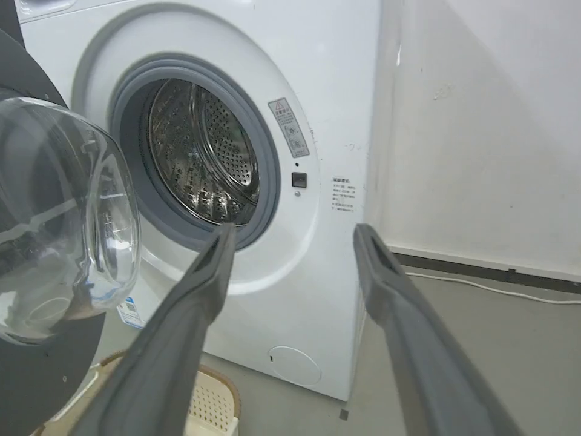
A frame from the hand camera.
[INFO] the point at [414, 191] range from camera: 892 mm
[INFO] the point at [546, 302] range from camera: 830 mm
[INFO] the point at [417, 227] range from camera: 942 mm
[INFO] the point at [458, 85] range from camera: 731 mm
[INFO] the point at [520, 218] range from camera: 820 mm
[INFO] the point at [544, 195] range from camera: 773 mm
